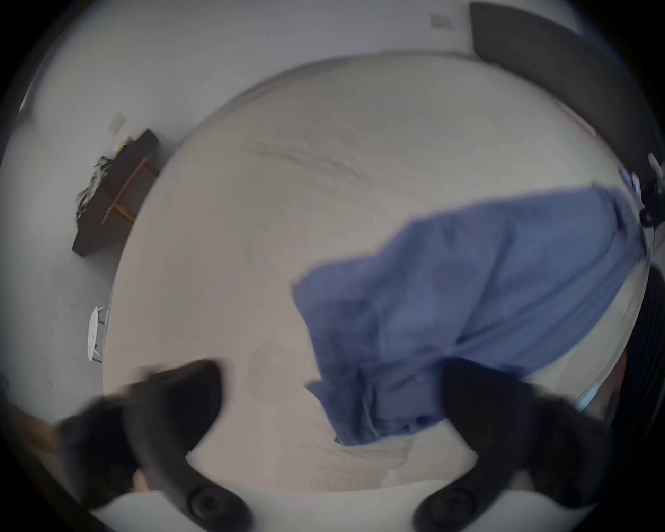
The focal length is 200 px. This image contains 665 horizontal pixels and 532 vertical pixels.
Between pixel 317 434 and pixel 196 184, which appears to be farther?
pixel 196 184

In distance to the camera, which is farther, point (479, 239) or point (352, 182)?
point (352, 182)

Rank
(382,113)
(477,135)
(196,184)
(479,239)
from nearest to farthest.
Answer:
1. (479,239)
2. (477,135)
3. (382,113)
4. (196,184)

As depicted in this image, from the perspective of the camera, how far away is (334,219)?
0.20 meters

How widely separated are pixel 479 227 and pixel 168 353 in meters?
0.39

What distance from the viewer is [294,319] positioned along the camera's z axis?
0.17m

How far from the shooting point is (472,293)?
127 millimetres

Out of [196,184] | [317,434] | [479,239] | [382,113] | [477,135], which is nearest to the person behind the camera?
[317,434]

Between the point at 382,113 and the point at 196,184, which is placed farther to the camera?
the point at 196,184

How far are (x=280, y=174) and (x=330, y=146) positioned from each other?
85 millimetres

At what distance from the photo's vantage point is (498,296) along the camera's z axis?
0.394 feet

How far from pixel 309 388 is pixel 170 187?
0.64 m

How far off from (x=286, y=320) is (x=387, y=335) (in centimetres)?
8.9

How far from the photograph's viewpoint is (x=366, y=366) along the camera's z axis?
12.2cm

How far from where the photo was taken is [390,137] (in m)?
0.23

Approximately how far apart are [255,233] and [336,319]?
0.14m

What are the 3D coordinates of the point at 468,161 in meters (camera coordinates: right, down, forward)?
(0.169, -0.131, 0.184)

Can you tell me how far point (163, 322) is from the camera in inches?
8.34

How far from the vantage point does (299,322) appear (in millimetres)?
163

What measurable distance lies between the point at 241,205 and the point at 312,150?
0.13 meters

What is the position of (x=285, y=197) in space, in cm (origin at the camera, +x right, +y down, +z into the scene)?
(-5.9, -8.7, 23.2)

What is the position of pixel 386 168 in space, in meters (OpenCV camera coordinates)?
(0.063, -0.116, 0.208)

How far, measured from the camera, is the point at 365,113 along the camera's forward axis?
27.9cm
